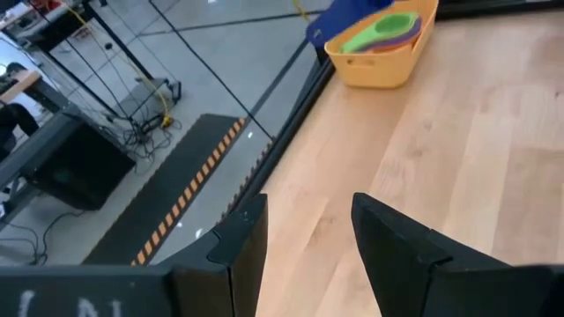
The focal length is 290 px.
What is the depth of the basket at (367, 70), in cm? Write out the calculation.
Real size ≈ 18.2 cm
Edge pixels: (339, 75), (434, 23)
Size in pixels = √((434 - 339)² + (75 - 23)²) = 108 px
Depth = focal length × real size / size in pixels = 290 × 18.2 / 108 = 48.9 cm
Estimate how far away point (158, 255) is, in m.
1.575
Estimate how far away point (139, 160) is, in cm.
223.7
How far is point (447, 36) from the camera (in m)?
0.501
